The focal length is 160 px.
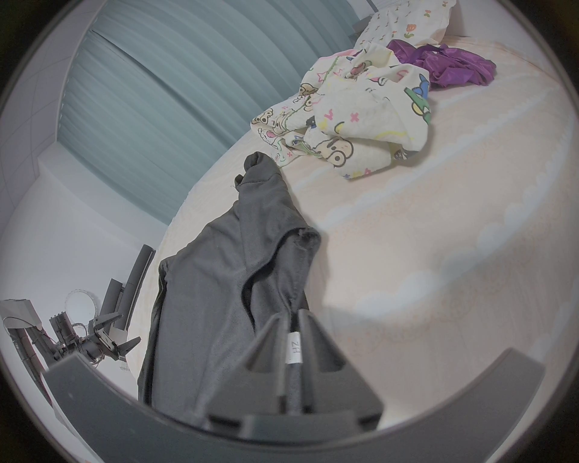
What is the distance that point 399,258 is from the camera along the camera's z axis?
0.279ft

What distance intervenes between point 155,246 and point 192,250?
2.363m

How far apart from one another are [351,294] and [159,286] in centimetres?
50.2

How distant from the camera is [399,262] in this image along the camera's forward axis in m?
0.084

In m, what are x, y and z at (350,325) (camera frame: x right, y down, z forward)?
(0.038, 0.057, 0.083)

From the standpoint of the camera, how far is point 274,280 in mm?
119

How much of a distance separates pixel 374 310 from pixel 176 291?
353mm

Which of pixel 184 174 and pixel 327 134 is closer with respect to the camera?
pixel 327 134

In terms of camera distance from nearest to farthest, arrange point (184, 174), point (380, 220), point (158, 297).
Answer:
1. point (380, 220)
2. point (158, 297)
3. point (184, 174)

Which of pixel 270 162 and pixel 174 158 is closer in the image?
pixel 270 162

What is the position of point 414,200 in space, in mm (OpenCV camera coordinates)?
(92, -23, 95)

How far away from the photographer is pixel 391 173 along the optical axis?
117 millimetres

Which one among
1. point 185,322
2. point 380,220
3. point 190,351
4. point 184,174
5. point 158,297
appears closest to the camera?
point 380,220

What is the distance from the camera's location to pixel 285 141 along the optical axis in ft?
0.744

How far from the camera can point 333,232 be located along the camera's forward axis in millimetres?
127

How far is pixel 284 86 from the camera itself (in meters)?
0.982

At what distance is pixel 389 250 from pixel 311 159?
169mm

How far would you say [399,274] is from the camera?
0.265 ft

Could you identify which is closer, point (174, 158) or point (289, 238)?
point (289, 238)

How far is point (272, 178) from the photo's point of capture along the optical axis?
201 millimetres

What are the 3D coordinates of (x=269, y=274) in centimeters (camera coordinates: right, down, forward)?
(-1.6, 3.5, 12.4)
